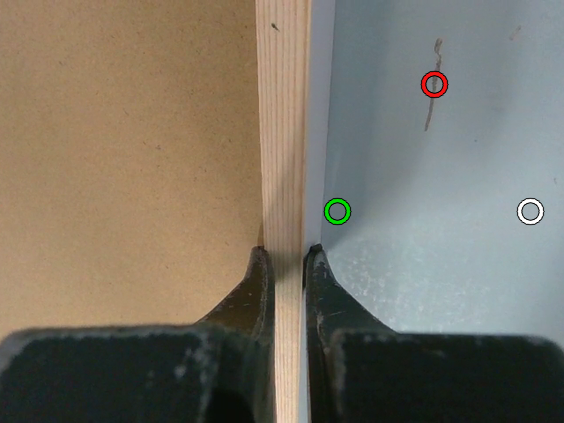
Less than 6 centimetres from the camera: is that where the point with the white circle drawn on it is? no
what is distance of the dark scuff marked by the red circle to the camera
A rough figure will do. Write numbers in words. eleven centimetres
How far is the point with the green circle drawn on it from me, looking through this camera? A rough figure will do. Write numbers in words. fourteen centimetres
